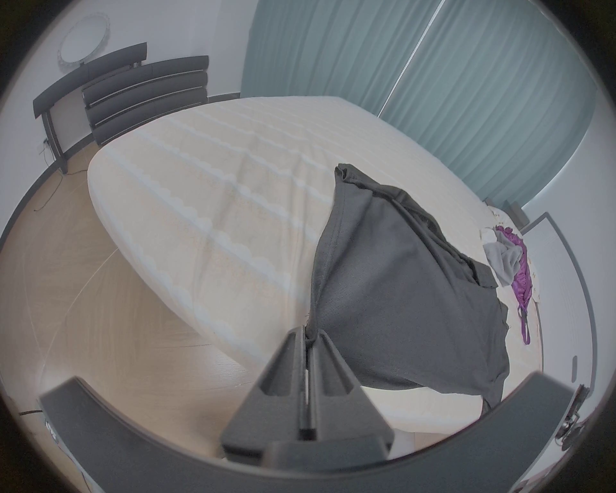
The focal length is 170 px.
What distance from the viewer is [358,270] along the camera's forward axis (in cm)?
18.9

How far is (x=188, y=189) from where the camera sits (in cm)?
18.8

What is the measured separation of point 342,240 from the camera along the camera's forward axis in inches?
7.93

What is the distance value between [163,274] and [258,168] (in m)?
0.20

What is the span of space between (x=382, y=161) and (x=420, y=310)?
424mm

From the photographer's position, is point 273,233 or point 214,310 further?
point 273,233

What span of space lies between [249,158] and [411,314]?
337mm

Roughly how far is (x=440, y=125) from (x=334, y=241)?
5.451 ft

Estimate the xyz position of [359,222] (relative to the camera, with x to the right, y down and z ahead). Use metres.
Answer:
(0.074, -0.034, 0.229)

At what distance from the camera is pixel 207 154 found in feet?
0.76

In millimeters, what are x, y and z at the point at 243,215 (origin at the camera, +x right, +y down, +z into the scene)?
(-79, -38, 196)

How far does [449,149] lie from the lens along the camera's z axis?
1046 millimetres

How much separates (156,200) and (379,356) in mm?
325

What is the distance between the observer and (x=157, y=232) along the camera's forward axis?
15.1 cm

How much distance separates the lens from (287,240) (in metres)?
0.20

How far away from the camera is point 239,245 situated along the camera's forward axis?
17.6 centimetres

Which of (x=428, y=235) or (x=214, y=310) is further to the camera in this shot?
(x=428, y=235)

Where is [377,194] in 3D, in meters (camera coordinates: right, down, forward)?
(0.126, -0.095, 0.282)

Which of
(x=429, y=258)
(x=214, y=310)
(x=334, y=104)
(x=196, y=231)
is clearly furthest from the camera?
(x=334, y=104)

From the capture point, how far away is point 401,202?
288 millimetres

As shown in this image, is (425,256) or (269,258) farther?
(425,256)

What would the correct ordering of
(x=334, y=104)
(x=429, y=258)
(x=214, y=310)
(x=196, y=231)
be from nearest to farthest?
(x=214, y=310), (x=196, y=231), (x=429, y=258), (x=334, y=104)

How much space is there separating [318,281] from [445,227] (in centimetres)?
40.9
